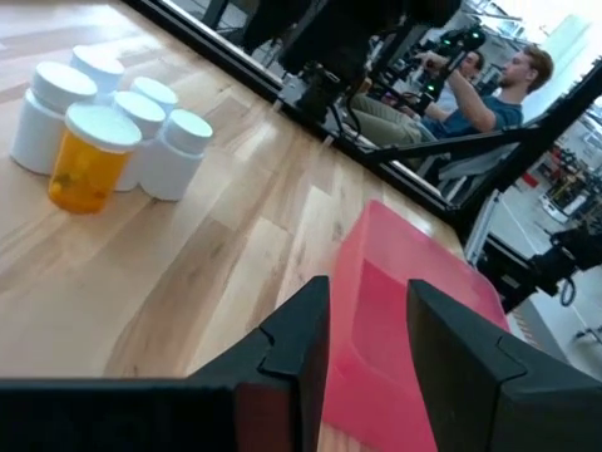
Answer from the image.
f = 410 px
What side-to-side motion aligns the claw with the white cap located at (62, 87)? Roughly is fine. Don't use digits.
one hundred ninety-two millimetres to the left
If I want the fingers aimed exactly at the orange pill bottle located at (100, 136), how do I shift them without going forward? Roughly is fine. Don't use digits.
one hundred sixty-two millimetres to the left, then twenty-three millimetres up
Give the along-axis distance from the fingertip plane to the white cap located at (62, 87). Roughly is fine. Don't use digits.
one hundred eighty-four millimetres
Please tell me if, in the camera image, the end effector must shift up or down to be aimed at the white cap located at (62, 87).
up
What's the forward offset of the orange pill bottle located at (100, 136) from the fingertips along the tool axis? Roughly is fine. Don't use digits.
one hundred sixty-six millimetres
